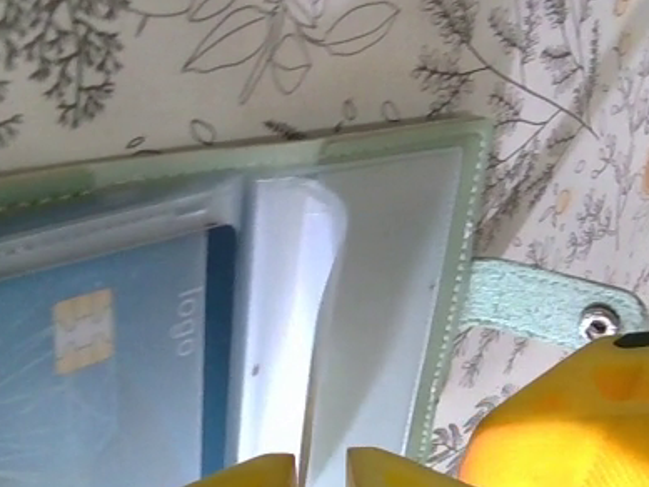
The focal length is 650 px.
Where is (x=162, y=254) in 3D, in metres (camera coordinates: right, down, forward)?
(-0.023, 0.002, 0.091)

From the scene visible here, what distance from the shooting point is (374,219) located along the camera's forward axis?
0.442 feet

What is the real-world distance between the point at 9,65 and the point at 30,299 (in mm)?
29

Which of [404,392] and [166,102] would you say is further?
[404,392]

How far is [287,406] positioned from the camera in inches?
5.24

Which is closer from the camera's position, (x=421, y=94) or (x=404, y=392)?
(x=421, y=94)

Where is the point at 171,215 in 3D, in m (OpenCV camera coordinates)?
(-0.022, -0.004, 0.091)

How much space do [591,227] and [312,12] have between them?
0.176m

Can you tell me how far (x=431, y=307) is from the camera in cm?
16.4

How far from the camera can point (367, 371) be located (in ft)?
0.499

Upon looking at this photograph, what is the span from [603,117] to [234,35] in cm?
16.2

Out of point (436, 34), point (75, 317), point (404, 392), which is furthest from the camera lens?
point (404, 392)

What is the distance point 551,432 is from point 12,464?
0.081 m

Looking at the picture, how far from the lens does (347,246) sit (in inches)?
5.15

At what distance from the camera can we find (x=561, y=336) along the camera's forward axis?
180 millimetres

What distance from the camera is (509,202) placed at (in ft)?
0.631

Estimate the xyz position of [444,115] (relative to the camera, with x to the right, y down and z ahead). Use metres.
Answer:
(0.028, -0.030, 0.152)

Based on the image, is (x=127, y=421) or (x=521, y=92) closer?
(x=127, y=421)

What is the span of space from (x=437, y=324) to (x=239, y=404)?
69mm

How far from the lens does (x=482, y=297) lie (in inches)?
7.36

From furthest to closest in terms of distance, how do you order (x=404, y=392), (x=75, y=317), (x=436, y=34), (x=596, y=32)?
(x=596, y=32), (x=404, y=392), (x=436, y=34), (x=75, y=317)

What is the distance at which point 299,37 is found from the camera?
0.367 ft
